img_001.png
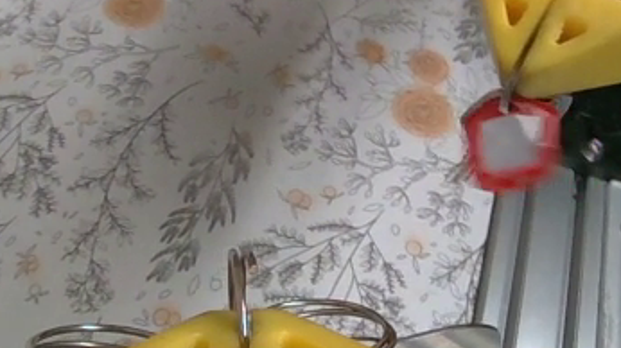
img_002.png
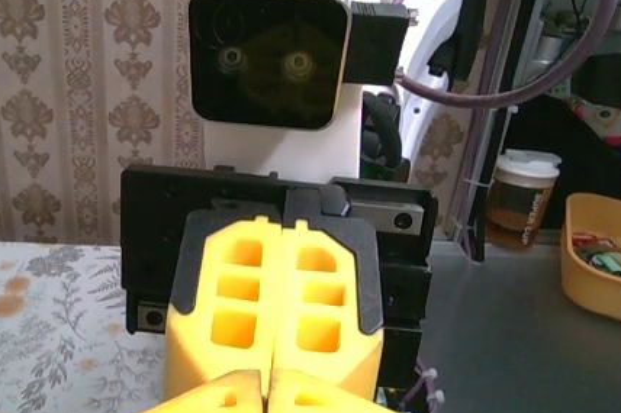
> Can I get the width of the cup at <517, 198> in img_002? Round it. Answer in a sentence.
It's about 8 cm across.
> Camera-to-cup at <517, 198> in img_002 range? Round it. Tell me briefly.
Approximately 80 cm.
